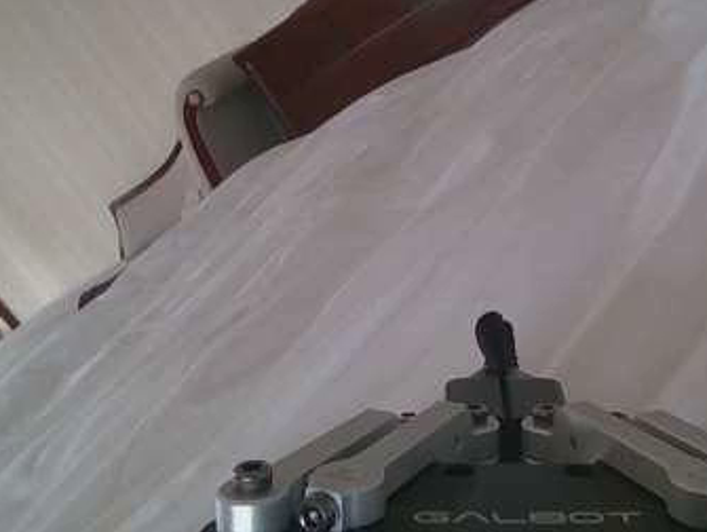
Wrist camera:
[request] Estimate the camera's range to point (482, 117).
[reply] 0.778 m
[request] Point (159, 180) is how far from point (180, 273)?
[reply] 2.921 m
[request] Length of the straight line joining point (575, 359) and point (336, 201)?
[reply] 0.531 m
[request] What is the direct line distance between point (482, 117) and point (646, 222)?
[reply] 0.420 m
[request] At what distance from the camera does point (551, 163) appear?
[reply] 0.521 m
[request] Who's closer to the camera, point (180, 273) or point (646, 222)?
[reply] point (646, 222)
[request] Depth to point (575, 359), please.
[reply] 0.322 m
